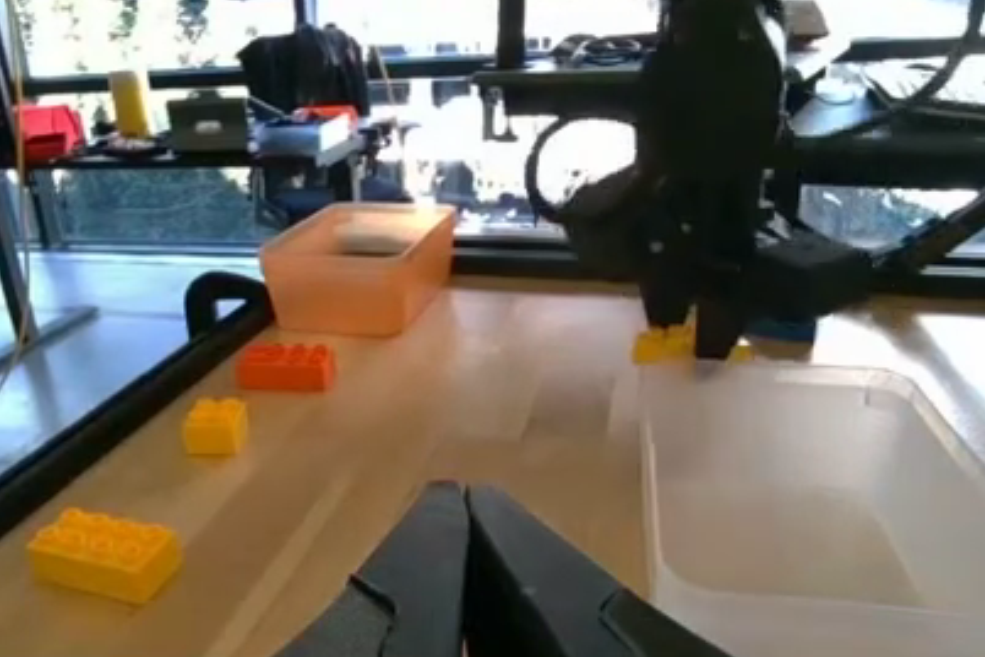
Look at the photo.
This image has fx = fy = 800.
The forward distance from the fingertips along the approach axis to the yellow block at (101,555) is 8.5 inches.
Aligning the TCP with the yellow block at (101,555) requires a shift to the left.
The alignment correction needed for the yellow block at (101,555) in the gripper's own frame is 5.6 inches to the left and 5.6 inches down.
